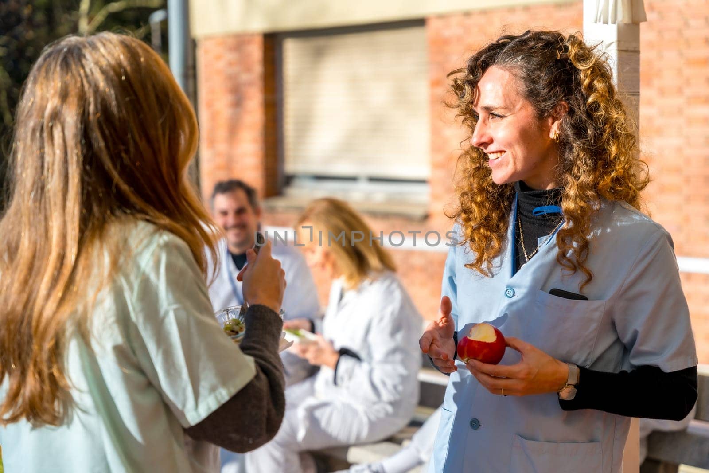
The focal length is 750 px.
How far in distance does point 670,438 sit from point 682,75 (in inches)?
147

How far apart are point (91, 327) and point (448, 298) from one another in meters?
1.01

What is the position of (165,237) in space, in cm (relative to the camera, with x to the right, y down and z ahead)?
(-37, 0, 147)

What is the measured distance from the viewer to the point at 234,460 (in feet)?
13.3

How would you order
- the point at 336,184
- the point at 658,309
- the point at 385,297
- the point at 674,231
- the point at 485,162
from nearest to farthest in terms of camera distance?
1. the point at 658,309
2. the point at 485,162
3. the point at 385,297
4. the point at 674,231
5. the point at 336,184

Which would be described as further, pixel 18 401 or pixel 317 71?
pixel 317 71

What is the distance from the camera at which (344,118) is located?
883cm

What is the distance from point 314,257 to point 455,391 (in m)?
2.29

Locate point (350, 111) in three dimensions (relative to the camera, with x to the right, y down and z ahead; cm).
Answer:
(-5, -145, 875)

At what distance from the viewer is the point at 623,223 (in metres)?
1.87

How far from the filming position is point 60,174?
4.90ft

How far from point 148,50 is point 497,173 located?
95 cm

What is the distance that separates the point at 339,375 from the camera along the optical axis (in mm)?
4012

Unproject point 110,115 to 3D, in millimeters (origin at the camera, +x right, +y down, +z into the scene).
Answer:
(-487, -241, 1501)

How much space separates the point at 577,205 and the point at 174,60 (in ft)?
11.9

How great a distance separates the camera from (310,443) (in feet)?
12.9

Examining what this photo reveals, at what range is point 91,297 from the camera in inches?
56.8

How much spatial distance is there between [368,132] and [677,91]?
136 inches

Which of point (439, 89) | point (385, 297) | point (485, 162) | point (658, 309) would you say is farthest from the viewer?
point (439, 89)

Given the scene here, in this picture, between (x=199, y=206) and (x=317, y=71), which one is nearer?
(x=199, y=206)

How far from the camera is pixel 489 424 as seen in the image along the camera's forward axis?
6.44 feet

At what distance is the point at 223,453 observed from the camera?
4.12 meters

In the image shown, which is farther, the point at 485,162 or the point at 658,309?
the point at 485,162
